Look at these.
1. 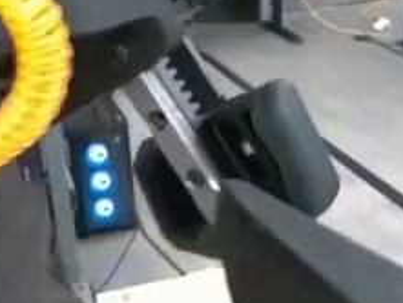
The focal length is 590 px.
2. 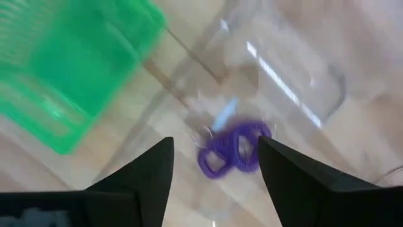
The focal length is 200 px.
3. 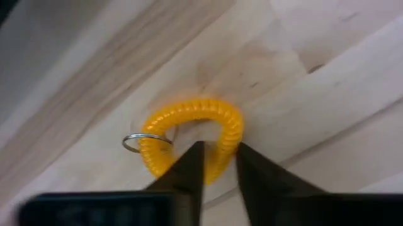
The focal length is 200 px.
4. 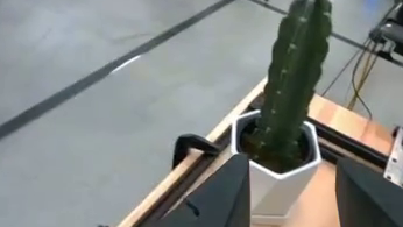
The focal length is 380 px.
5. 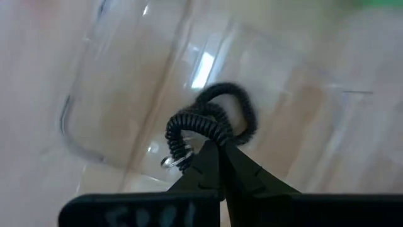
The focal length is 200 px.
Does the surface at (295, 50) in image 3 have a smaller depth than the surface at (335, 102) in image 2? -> Yes.
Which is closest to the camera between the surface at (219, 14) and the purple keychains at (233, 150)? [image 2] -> The surface at (219, 14).
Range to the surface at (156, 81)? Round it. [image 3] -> 0.1 meters.
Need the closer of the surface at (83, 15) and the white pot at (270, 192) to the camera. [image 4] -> The white pot at (270, 192).
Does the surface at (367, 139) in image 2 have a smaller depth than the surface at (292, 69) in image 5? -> No.
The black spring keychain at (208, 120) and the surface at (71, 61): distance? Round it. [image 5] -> 0.1 meters.
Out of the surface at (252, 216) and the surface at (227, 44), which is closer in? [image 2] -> The surface at (227, 44).
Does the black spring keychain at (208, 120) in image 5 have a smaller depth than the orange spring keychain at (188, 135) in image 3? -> No.
